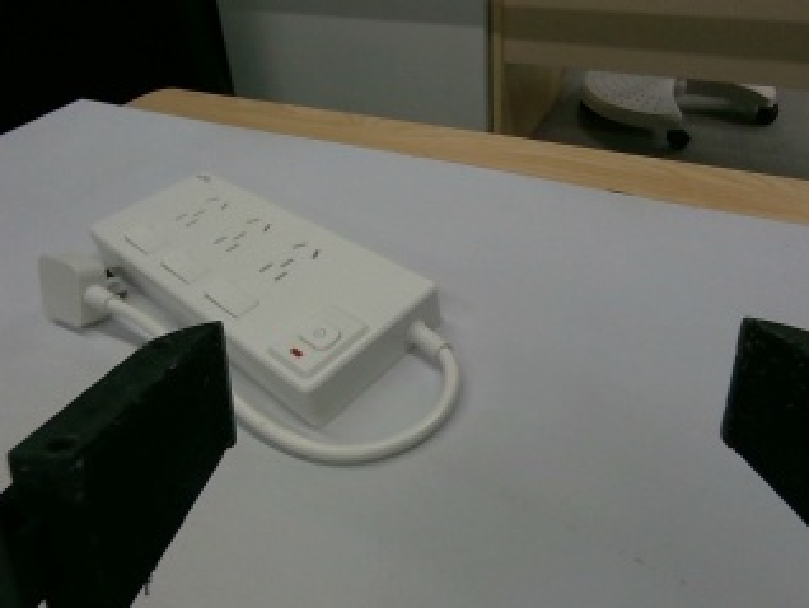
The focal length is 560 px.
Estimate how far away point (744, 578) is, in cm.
18.1
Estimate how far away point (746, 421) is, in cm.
8.9
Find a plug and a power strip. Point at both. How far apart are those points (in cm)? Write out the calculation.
Plug: at (72, 273), depth ~ 28.6 cm
Power strip: at (316, 304), depth ~ 26.5 cm
Gap in the image plane ~ 13.3 cm
Depth gap = 28.6 - 26.5 = 2.1 cm
Total distance = sqrt(gap in the image plane**2 + depth gap**2) = sqrt(13.3**2 + 2.1**2) = 13.5 cm
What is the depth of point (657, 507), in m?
0.202
